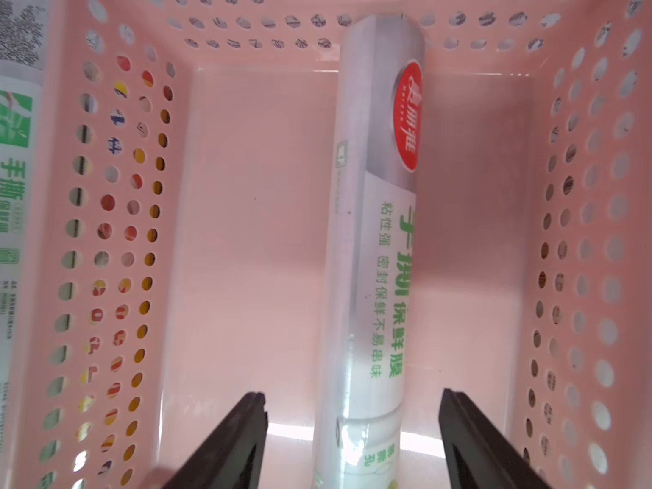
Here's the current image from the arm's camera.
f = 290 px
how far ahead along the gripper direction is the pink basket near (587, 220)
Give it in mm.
Looks like 59 millimeters.
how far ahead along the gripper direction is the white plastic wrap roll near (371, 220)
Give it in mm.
Looks like 69 millimeters.
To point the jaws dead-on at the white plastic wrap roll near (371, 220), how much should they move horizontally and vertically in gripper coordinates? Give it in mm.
You'd move 9 millimeters right and 37 millimeters up.
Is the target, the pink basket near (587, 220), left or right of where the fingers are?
Right, as far as I can tell.
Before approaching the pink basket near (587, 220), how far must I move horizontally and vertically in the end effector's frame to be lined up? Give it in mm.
It's 106 millimeters right and 41 millimeters up.
